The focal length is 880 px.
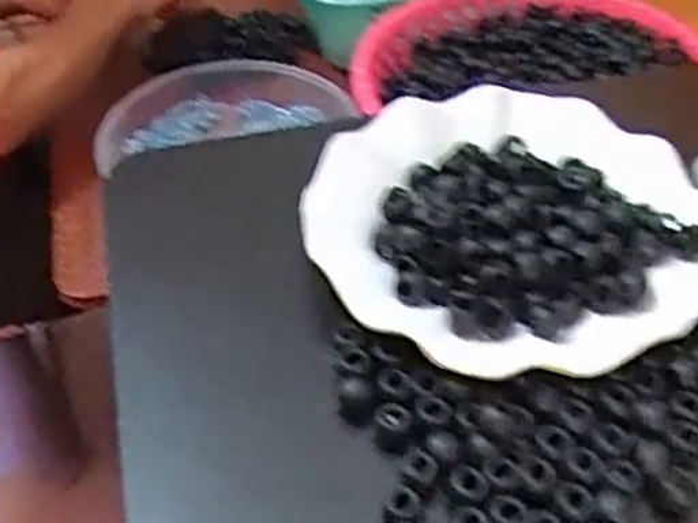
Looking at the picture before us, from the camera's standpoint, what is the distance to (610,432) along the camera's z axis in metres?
0.34

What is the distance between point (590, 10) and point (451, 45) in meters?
0.14

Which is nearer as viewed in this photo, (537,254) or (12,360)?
(537,254)

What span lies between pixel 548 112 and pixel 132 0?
0.63m

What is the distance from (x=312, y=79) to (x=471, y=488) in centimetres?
61.1

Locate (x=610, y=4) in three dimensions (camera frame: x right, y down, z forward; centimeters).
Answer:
(24.3, -24.0, 81.8)

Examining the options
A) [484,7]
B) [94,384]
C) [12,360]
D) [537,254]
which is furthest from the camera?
[94,384]

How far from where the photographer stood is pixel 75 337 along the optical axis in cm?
124.6

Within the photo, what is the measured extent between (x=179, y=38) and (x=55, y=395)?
0.55 metres

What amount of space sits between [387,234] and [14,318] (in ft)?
2.38

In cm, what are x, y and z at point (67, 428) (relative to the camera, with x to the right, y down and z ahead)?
(-39.9, 23.7, 124.1)

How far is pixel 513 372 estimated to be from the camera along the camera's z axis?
349mm

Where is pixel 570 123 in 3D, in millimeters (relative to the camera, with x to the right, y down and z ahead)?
(114, -71, 453)

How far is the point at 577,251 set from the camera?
379mm

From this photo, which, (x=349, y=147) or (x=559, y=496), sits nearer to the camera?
(x=559, y=496)

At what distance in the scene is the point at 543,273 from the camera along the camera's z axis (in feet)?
1.23

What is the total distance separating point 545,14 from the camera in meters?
0.84

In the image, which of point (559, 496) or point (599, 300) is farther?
point (599, 300)

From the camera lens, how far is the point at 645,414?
1.115ft

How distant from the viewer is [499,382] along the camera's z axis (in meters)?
0.34

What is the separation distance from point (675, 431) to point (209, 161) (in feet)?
0.86

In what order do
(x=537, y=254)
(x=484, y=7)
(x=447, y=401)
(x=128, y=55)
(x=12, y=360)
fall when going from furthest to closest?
(x=12, y=360)
(x=128, y=55)
(x=484, y=7)
(x=537, y=254)
(x=447, y=401)

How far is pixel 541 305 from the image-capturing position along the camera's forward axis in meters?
0.37
